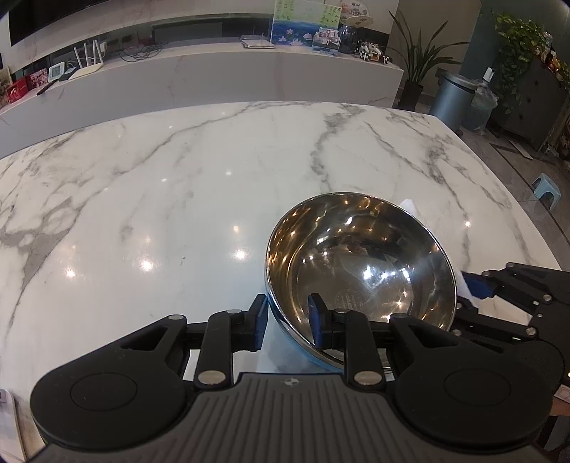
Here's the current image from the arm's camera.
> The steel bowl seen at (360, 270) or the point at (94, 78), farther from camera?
the point at (94, 78)
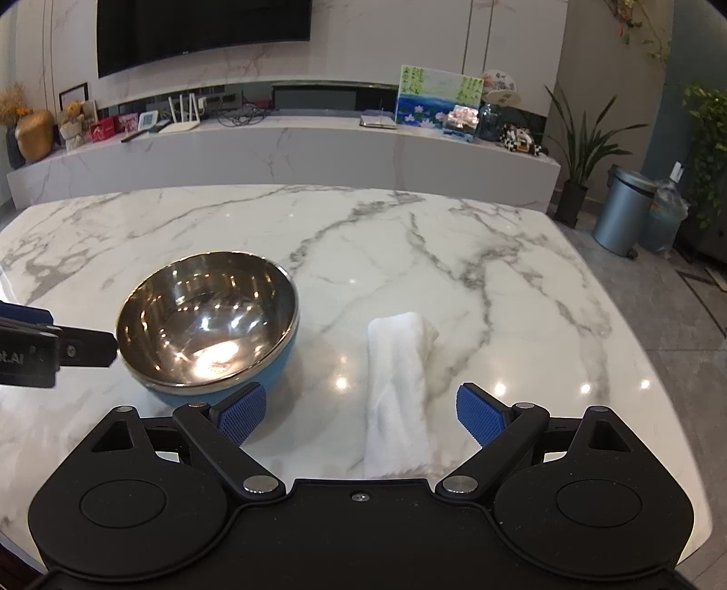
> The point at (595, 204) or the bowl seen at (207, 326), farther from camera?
the point at (595, 204)
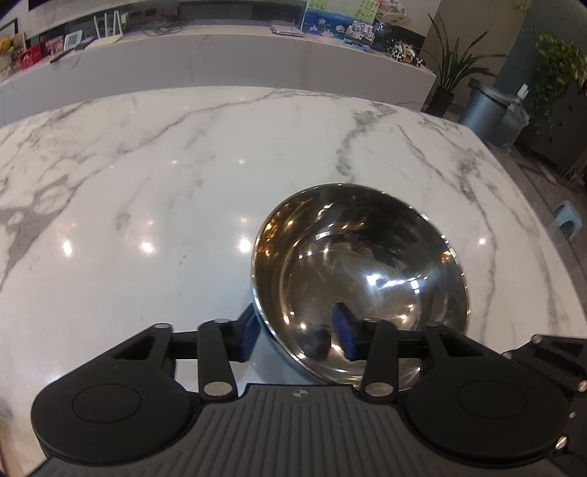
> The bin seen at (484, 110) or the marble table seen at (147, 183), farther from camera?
the bin
